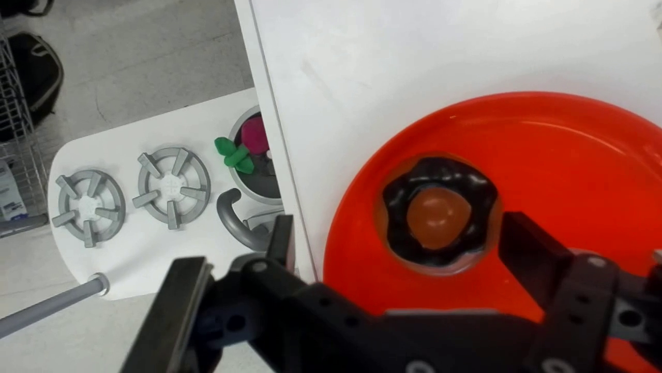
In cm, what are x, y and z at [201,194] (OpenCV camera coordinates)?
(-21.6, 1.4, 63.7)

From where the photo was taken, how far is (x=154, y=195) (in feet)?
2.128

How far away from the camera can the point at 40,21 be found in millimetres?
1191

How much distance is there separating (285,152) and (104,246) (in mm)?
617

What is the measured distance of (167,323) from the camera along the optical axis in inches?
3.55

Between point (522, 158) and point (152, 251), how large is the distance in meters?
0.650

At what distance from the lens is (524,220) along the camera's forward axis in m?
0.147

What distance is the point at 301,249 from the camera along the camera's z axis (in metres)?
0.229

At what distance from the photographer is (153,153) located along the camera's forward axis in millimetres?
649

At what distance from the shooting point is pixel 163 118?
648 millimetres

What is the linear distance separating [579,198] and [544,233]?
0.218ft

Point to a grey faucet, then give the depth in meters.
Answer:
(237, 222), 0.478 meters

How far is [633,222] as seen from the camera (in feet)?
0.587

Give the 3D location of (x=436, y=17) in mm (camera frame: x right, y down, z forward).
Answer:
(56, -89, 200)

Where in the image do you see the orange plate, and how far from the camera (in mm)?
[558,139], 183 mm

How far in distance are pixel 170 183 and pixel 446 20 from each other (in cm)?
56.3

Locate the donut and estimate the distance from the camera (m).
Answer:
[436,254], 0.190 m

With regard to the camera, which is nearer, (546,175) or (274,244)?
(274,244)

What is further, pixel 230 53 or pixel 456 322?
pixel 230 53

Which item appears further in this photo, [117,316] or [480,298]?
[117,316]
